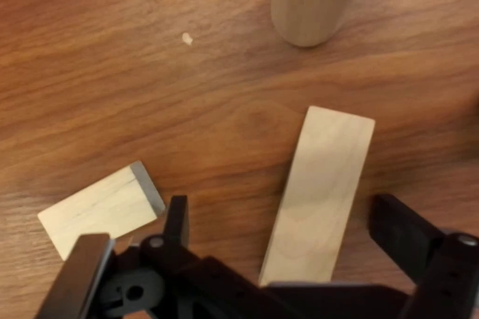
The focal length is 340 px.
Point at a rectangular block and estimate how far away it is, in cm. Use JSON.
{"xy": [100, 210], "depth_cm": 17.5}
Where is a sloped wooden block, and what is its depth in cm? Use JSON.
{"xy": [317, 201], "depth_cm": 16.2}
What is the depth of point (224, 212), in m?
0.179
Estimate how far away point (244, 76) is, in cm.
16.3
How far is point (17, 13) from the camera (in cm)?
17.8
